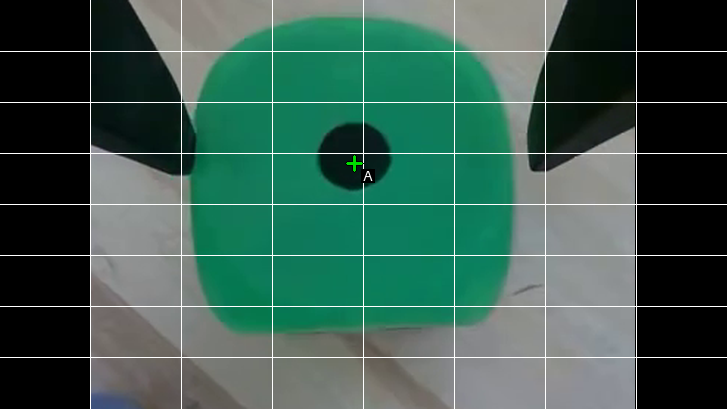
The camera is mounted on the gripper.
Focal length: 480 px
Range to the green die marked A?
~112mm
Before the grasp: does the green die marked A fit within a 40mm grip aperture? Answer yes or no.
no
